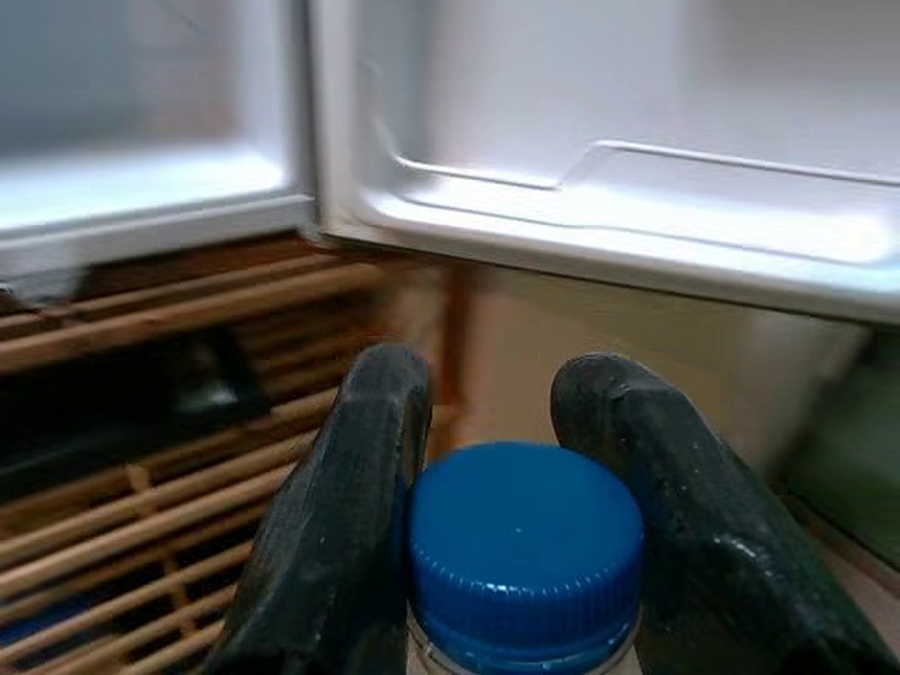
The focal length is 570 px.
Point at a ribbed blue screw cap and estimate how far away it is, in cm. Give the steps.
Location: (525, 550)
Edges: (411, 558), (641, 558)
Size in the image = 641 - 411 = 230 px
Real size ≈ 2.5 cm
Depth = focal length · real size / size in the image = 570 · 2.5 / 230 = 6.2 cm
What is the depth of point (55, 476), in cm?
45.6
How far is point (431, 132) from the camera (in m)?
0.343
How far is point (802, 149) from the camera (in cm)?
29.6
